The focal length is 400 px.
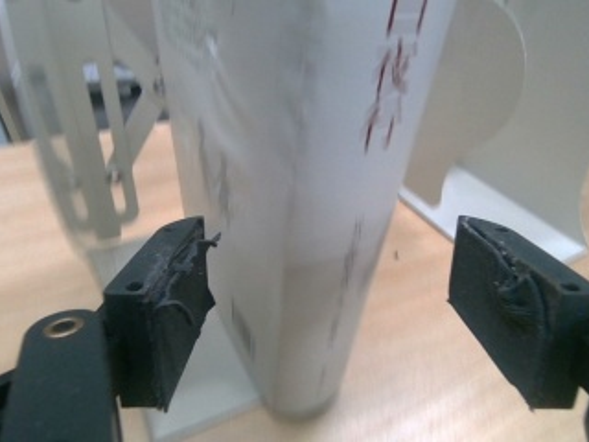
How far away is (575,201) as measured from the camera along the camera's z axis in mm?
294

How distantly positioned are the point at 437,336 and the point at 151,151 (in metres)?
0.276

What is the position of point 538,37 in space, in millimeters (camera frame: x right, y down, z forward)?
(171, -129, 282)

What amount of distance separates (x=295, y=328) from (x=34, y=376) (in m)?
0.100

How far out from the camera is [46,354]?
0.060 metres

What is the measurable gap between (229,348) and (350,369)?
64 mm

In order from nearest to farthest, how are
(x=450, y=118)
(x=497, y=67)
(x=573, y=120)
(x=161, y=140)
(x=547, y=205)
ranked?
1. (x=497, y=67)
2. (x=450, y=118)
3. (x=573, y=120)
4. (x=547, y=205)
5. (x=161, y=140)

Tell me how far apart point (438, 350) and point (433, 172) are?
11.9 cm

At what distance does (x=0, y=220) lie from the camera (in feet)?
0.878

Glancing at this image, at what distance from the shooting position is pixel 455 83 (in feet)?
0.777

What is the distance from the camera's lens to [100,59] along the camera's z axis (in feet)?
0.632

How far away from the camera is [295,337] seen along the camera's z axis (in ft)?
0.494

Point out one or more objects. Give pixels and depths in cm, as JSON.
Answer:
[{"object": "pale plate", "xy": [505, 118], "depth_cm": 22.0}]

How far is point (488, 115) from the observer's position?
0.227 meters

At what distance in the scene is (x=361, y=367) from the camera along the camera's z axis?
0.208 meters

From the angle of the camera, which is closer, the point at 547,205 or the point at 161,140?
the point at 547,205

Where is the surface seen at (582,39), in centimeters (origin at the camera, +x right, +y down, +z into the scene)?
(18.6, -11.7, 25.9)

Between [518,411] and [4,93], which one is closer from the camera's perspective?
[518,411]
